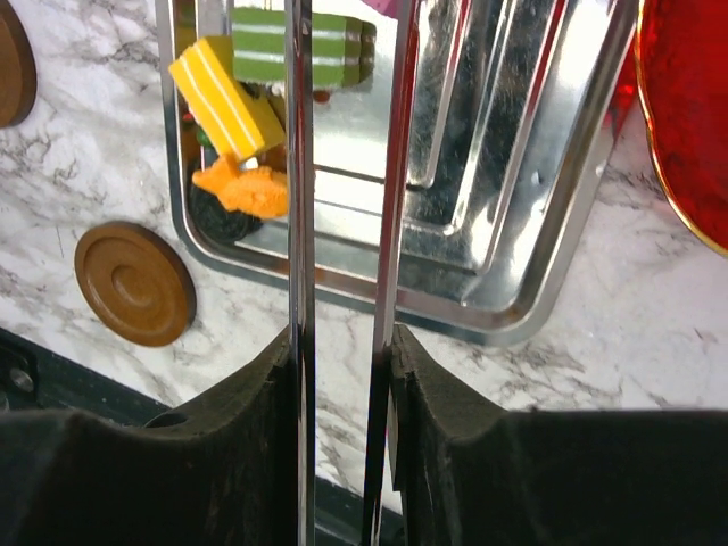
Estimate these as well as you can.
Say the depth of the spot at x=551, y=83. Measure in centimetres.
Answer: Around 22.1 cm.
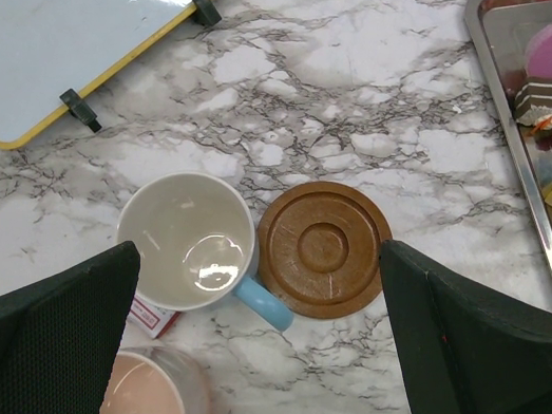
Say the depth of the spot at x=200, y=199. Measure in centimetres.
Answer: Around 28.1 cm.
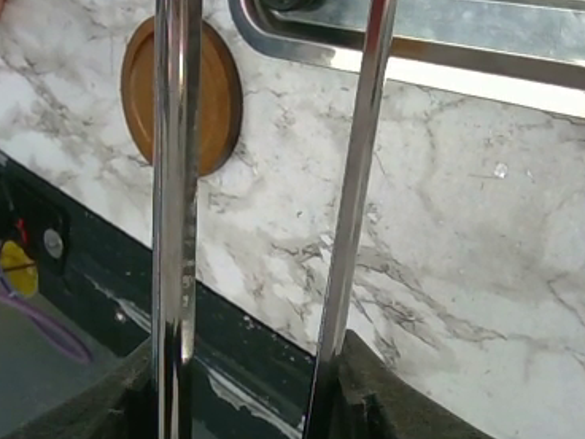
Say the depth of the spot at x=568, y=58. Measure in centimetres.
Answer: Around 27.6 cm.
